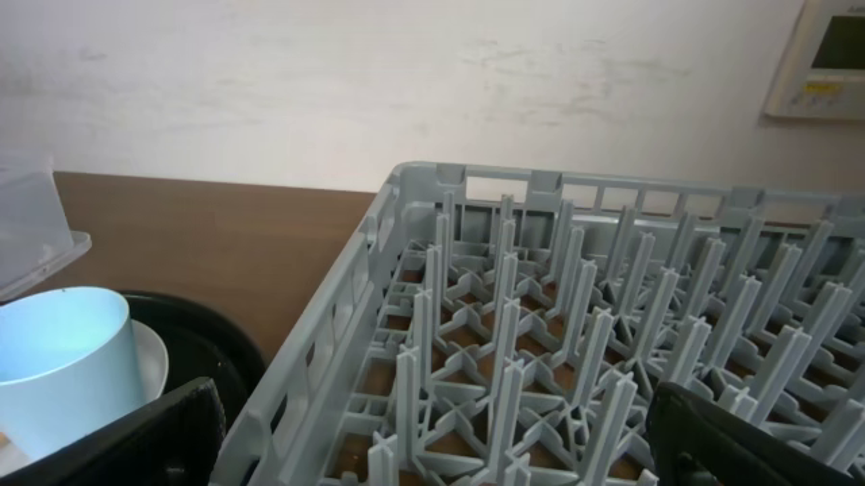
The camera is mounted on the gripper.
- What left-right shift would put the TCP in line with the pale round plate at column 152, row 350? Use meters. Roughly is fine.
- 0.20 meters left.
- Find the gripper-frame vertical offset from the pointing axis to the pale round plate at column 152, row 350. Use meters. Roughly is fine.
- 0.13 meters down.
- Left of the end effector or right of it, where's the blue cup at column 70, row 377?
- Left.
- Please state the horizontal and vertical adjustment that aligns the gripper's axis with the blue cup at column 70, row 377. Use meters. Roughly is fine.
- 0.17 meters left; 0.08 meters down.
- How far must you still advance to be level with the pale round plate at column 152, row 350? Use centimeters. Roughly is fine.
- 18 centimeters.
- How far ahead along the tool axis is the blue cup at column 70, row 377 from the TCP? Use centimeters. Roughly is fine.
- 9 centimeters.
